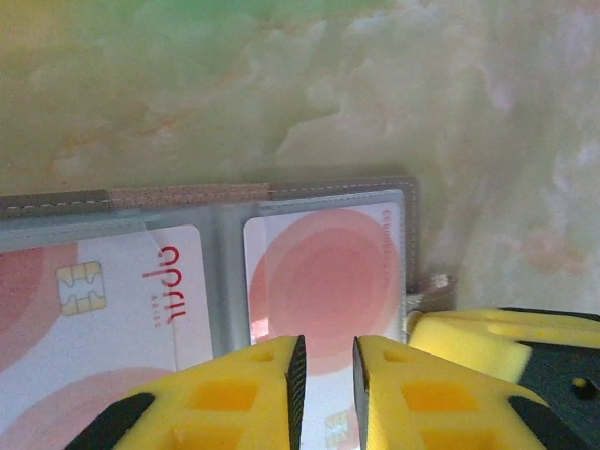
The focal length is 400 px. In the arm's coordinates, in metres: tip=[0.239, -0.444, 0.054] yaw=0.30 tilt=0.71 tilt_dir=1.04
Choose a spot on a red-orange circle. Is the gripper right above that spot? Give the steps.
Red-orange circle: pixel (326, 279)
Where the gripper would land: (281, 302)
Offset right in the picture: about 0.014 m
Offset up in the picture: about 0.005 m
Picture right, in the arm's axes = (cos(yaw), sin(yaw)) = (cos(0.30), sin(0.30)) = (0.955, 0.296)
Picture up, in the arm's axes = (-sin(yaw), cos(yaw)) = (-0.296, 0.955)
Move = offset right * picture right + offset up * picture up = 0.014 * (0.955, 0.296) + 0.005 * (-0.296, 0.955) = (0.012, 0.009) m
Goal = tip + move = (0.239, -0.444) + (0.012, 0.009) = (0.251, -0.435) m
Length of the move = sqrt(0.012^2 + 0.009^2) = 0.015 m
Lined up (within 0.02 m)? 0.015 < 0.02, so yes
